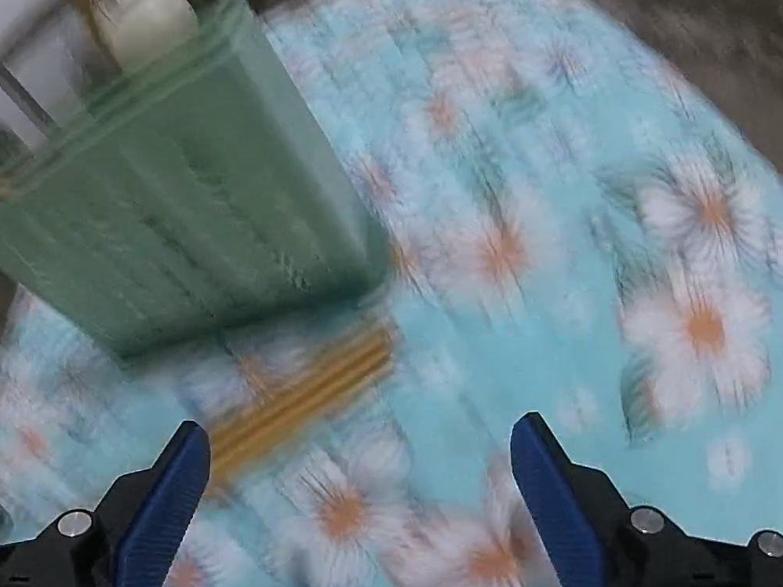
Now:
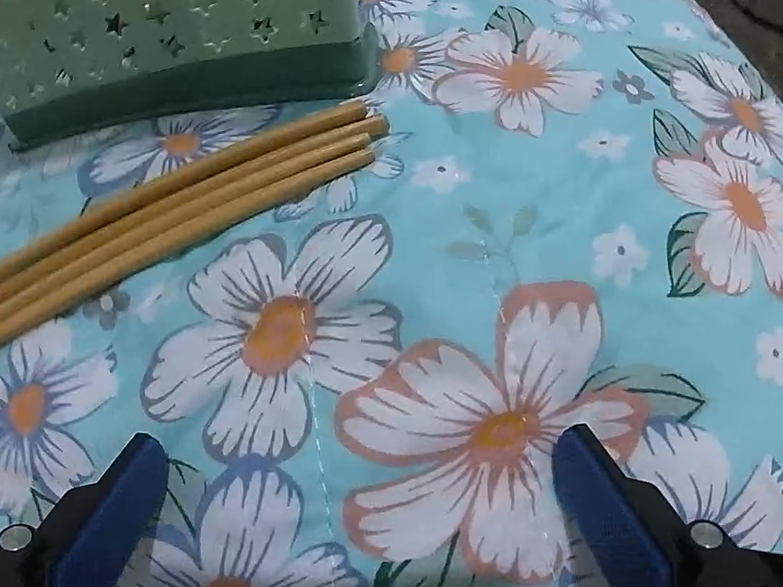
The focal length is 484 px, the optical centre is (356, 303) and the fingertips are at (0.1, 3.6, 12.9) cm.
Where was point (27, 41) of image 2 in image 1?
[100, 291]
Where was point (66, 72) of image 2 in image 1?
[141, 310]
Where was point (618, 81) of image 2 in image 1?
[585, 225]
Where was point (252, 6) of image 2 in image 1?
[268, 248]
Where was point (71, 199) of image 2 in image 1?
[176, 413]
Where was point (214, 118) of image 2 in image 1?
[266, 334]
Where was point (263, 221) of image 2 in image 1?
[321, 431]
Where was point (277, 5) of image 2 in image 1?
[288, 245]
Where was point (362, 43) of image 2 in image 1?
[368, 258]
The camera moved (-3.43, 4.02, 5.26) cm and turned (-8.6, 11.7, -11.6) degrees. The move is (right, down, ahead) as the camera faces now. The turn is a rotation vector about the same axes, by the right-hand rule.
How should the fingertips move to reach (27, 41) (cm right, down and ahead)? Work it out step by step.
Match in image 1: (100, 291)
Lens distortion: too large to triangulate
Depth by eye ≈ 14.3 cm
Right of the camera ≈ -13.6 cm
Down from the camera ≈ -10.8 cm
From the fingertips = (right, down, depth) - fingertips = (-13.6, -10.8, 14.3) - (0.1, 3.6, 12.9) = (-13.7, -14.4, 1.4) cm
Would the fingertips close on that exact spot? no
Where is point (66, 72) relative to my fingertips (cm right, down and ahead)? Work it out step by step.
Match in image 1: (141, 310)
Lens distortion: too large to triangulate
Depth by eye ≈ 16.0 cm
Right of the camera ≈ -12.3 cm
Down from the camera ≈ -9.7 cm
From the fingertips = (right, down, depth) - fingertips = (-12.3, -9.7, 16.0) - (0.1, 3.6, 12.9) = (-12.4, -13.3, 3.1) cm
Would the fingertips close on that exact spot? no
